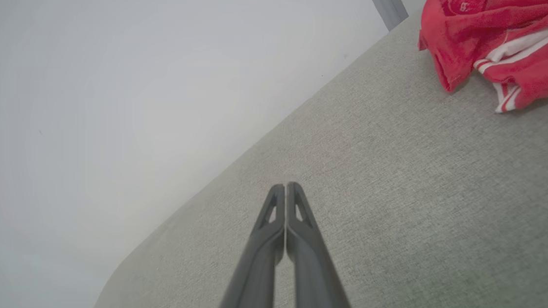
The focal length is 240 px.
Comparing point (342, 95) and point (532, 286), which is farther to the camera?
point (342, 95)

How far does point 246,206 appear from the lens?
31.3 centimetres

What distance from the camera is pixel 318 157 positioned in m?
0.28

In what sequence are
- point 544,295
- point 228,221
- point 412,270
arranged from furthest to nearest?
point 228,221
point 412,270
point 544,295

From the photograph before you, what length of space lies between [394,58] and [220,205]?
0.32 m

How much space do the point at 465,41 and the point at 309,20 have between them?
39.6 cm

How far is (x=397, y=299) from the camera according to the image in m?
0.14

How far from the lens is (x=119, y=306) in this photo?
1.439ft

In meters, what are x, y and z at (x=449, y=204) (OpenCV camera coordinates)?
(0.115, 0.033, 0.153)

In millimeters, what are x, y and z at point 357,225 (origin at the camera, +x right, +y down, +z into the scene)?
(66, 56, 189)

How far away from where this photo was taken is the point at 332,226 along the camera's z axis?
20.4 cm

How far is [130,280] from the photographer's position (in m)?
0.48

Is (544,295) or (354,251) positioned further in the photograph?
(354,251)

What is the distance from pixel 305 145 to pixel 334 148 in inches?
1.99

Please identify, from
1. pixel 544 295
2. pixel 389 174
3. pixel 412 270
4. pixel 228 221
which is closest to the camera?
pixel 544 295

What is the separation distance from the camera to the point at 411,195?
0.571 feet

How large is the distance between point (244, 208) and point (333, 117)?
0.16m

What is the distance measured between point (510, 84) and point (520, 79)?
0.01 meters

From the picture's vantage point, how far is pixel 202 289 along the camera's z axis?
27.6cm

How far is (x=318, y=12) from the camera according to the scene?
506 millimetres

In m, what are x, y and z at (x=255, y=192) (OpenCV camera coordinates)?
(-0.024, 0.051, 0.323)

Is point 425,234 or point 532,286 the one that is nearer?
point 532,286

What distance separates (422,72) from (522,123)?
0.391 ft
